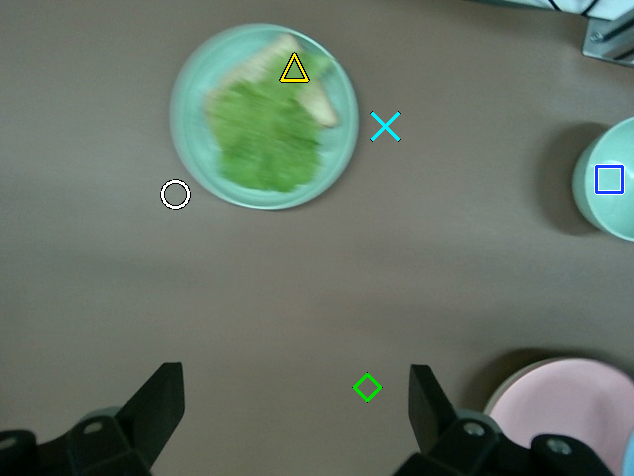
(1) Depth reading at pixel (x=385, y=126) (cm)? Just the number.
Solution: 44.8
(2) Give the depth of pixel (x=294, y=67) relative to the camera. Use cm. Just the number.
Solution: 41.0
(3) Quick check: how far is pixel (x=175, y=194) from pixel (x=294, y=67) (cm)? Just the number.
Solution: 19.7
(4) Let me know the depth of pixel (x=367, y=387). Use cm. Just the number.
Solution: 47.0
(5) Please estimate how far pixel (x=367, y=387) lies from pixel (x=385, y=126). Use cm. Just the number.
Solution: 31.4
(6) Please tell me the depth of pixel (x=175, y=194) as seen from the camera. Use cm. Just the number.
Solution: 44.9
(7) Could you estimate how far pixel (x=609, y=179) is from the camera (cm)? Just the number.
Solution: 44.0
